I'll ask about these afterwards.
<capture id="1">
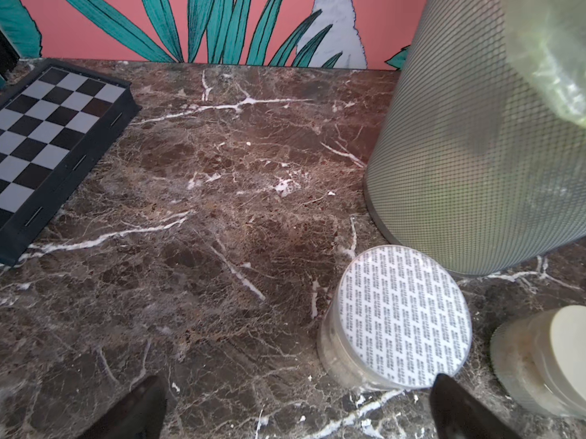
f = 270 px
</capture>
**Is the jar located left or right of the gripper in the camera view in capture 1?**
right

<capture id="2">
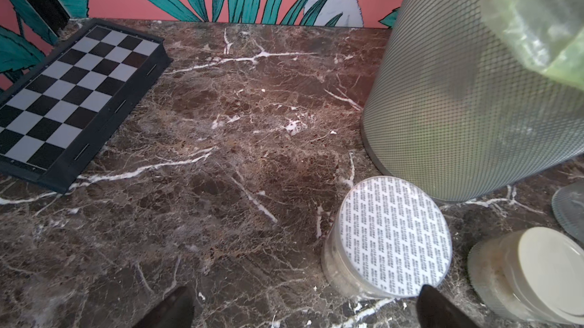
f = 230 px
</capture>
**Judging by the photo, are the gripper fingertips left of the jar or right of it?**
left

